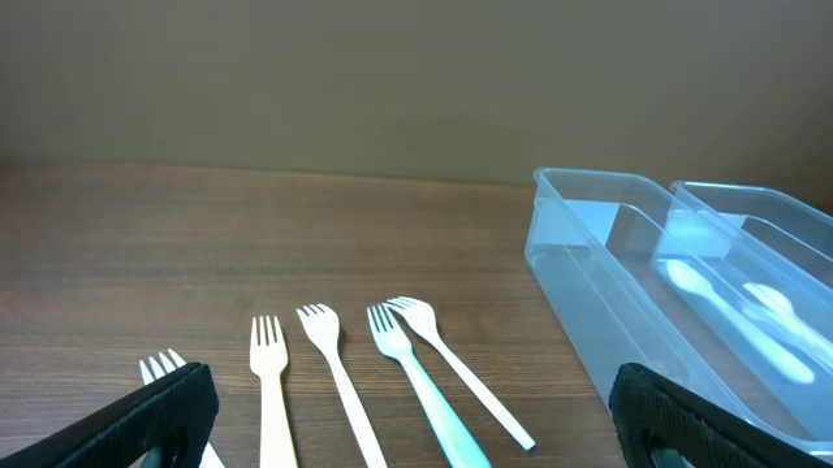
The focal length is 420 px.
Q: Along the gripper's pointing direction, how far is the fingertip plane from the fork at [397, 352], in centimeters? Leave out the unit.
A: 18.2
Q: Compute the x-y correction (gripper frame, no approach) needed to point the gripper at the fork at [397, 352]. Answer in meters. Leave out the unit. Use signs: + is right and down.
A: (-0.015, 0.153)
